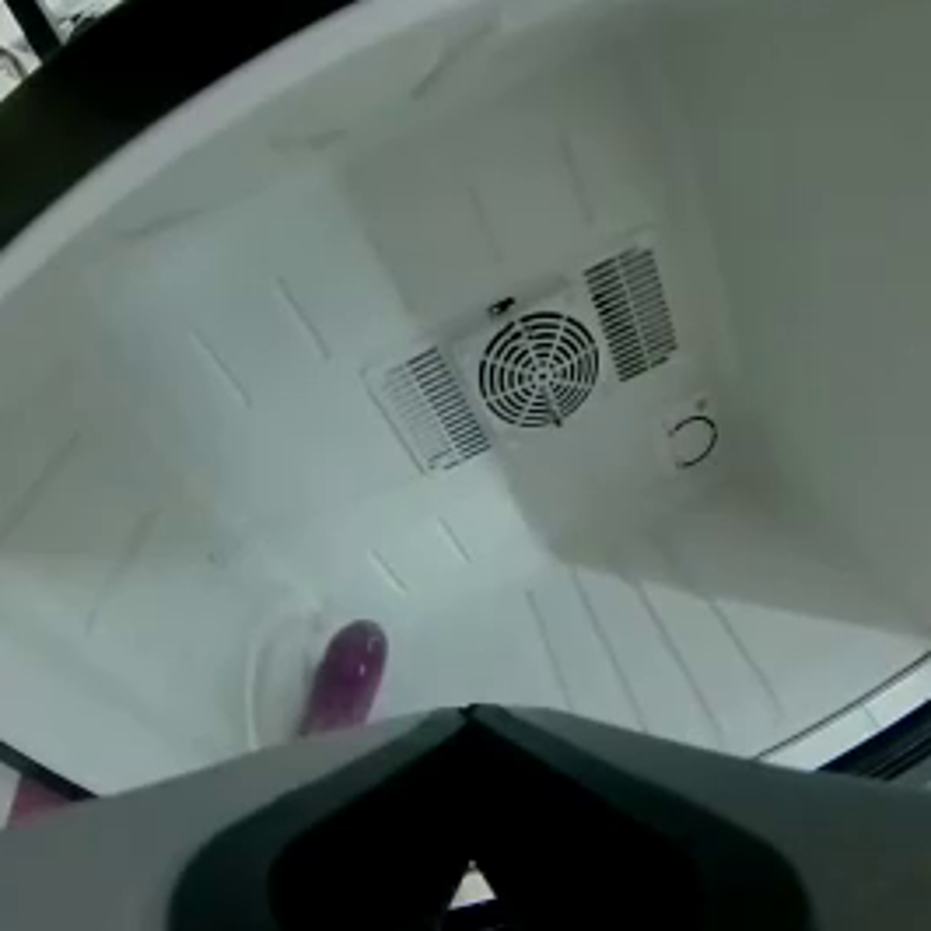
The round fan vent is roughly nine centimetres across.
